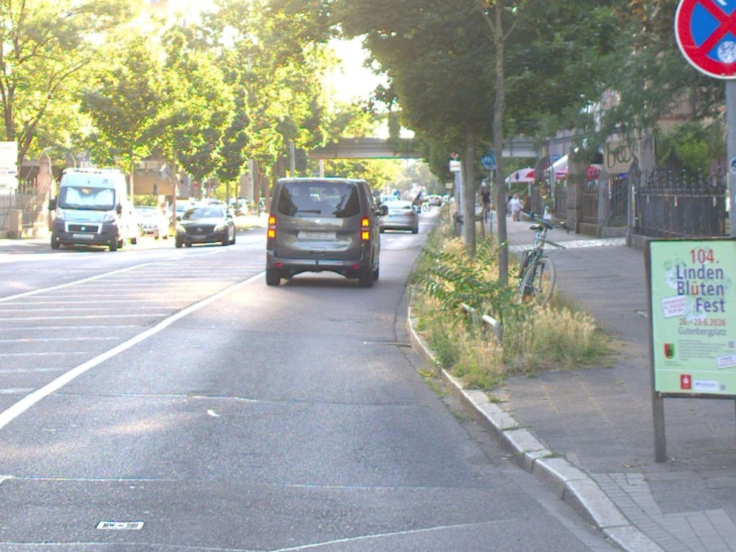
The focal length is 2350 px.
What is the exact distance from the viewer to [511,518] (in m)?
12.5

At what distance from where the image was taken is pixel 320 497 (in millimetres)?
13446

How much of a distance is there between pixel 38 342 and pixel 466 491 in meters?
12.5

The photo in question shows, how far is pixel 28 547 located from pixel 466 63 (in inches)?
1126

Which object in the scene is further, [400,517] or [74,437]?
[74,437]

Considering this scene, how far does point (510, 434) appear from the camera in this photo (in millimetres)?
16671

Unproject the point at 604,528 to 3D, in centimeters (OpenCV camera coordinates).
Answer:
(119, 127, 1197)

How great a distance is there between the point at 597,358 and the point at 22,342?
7531 mm

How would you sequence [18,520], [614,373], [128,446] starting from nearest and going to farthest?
[18,520] < [128,446] < [614,373]

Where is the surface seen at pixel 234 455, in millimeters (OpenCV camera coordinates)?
(-862, 1149, 15109)

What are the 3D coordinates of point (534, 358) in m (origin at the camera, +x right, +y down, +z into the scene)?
(1.44, 0.70, 20.35)

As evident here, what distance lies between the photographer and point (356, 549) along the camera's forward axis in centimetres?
1136

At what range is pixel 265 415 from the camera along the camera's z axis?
17.8 metres

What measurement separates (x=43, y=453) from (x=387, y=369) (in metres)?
8.94

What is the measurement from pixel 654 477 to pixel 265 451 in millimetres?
2989

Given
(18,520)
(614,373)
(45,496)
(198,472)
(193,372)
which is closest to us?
(18,520)

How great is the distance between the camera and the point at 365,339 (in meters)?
28.6

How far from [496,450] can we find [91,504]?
4.31 meters

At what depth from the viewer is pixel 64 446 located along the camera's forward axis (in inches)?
599

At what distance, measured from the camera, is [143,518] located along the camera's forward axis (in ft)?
39.9

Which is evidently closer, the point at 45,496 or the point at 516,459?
the point at 45,496

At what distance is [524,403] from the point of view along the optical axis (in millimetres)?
18452

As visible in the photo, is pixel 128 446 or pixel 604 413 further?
pixel 604 413
